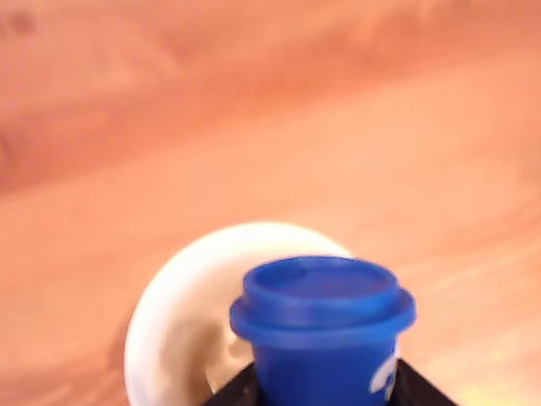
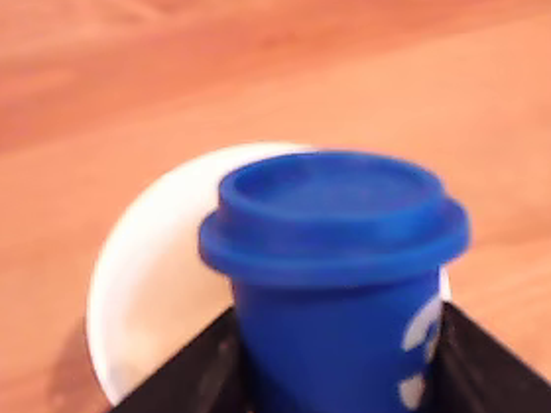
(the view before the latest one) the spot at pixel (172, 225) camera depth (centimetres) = 28.5
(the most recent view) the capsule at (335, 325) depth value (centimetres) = 10.4
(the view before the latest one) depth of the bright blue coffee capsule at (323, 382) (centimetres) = 10.1
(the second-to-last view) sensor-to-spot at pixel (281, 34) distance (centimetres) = 32.4
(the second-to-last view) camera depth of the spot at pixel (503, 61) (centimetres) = 31.1
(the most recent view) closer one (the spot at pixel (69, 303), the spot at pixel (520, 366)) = spot at pixel (520, 366)
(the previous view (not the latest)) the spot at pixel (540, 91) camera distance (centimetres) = 30.3
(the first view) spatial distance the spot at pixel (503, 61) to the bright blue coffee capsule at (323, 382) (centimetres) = 25.7
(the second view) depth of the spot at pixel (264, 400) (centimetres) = 11.6
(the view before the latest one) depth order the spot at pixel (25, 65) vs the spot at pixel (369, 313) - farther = spot at pixel (25, 65)
